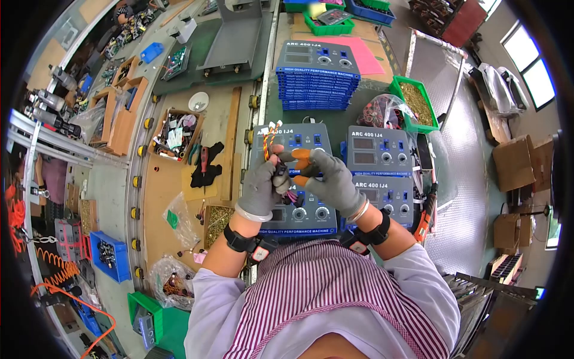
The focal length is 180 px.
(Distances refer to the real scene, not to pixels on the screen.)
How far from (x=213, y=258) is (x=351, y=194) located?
28.7cm

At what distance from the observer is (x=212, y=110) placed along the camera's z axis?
0.727 m

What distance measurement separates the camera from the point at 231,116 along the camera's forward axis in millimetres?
694

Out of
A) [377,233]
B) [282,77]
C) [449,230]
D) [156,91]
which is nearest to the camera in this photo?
[377,233]

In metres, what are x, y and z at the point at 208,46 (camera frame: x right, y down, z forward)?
(-0.390, -0.663, 0.696)

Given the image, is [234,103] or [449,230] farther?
[449,230]

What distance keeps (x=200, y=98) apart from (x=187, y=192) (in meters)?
0.434

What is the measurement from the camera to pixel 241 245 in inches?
12.37

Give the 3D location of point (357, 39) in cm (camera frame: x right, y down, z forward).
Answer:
(38.6, -74.0, 72.6)

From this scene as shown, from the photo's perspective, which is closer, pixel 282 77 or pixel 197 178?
pixel 282 77

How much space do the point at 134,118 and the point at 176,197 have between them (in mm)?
473

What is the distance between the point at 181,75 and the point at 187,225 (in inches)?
27.21

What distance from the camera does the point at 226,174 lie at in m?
0.650

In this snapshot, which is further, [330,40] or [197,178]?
[330,40]

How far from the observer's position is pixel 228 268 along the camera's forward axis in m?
0.322

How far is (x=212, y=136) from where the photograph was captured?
0.704 m

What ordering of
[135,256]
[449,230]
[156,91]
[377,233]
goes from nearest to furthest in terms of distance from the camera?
[377,233]
[135,256]
[156,91]
[449,230]

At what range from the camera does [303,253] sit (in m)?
0.412

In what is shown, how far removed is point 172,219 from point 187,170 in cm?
20.8

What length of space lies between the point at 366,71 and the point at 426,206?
0.626 m

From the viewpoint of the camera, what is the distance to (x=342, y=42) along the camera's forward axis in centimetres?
72.1

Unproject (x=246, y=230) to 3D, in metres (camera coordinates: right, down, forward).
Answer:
(-0.068, 0.094, 0.309)

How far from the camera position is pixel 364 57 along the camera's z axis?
695 mm
